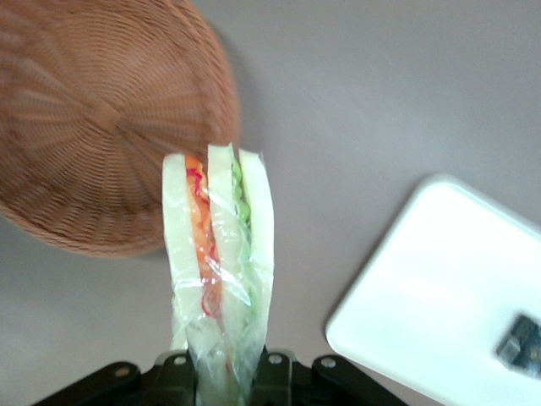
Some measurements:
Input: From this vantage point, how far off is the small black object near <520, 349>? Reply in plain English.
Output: About 42.3 cm.
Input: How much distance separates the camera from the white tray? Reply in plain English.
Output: Around 43.3 cm.
